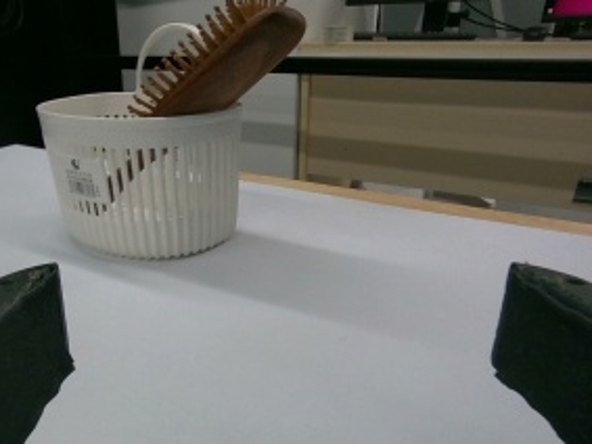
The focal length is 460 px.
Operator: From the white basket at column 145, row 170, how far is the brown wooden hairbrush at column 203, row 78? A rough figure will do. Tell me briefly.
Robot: 3 inches
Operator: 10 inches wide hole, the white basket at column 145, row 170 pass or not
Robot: Yes.
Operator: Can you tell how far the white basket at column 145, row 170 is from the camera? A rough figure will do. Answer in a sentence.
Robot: I'd say 12 inches.
